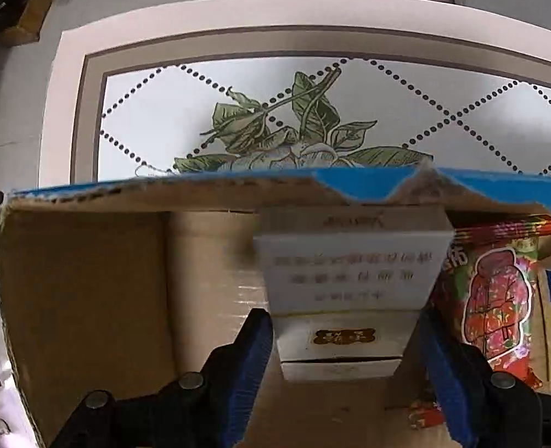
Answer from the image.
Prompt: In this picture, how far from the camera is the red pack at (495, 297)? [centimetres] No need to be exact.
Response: I'd say 13 cm.

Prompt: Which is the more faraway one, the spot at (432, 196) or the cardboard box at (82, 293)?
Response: The cardboard box at (82, 293) is deeper.

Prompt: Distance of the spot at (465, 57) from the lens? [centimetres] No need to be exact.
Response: Roughly 15 cm from the viewpoint.

